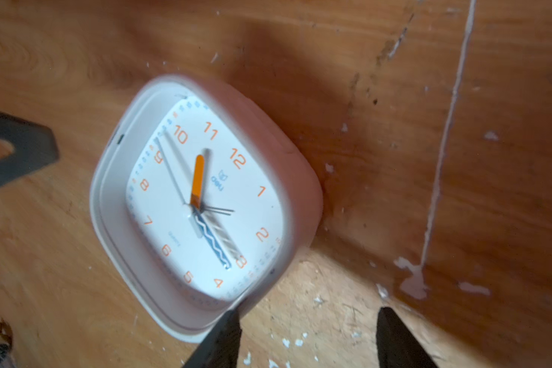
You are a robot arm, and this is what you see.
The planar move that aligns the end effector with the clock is 5.7 cm to the left and 2.1 cm up.
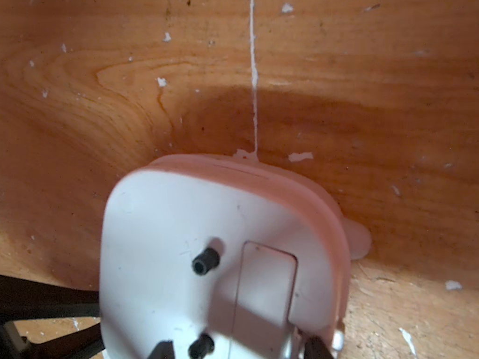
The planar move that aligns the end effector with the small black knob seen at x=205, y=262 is 1.2 cm to the left and 2.1 cm up.
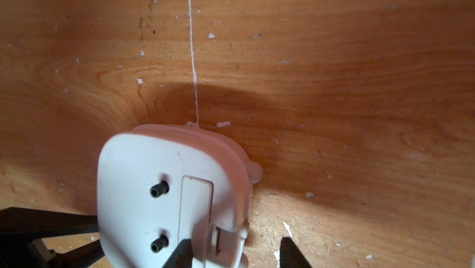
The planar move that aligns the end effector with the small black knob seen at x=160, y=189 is 4.0 cm to the left and 2.3 cm up.
